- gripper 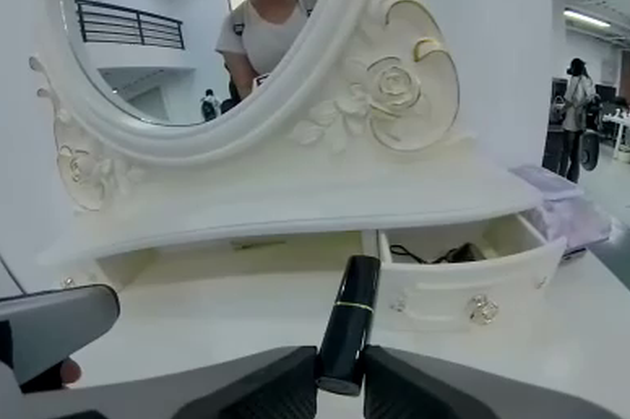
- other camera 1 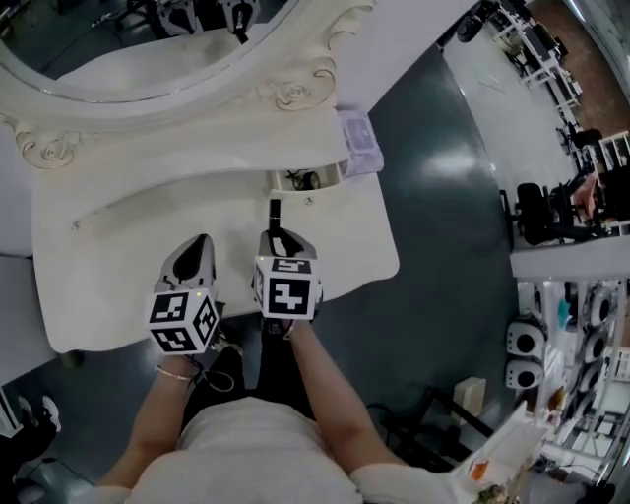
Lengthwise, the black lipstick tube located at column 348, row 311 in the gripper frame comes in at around 0.072 m.
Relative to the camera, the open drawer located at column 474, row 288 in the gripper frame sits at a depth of 0.170 m.
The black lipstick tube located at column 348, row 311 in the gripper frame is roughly 0.021 m across.
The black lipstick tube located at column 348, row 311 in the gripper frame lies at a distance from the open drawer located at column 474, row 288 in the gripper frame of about 0.110 m.
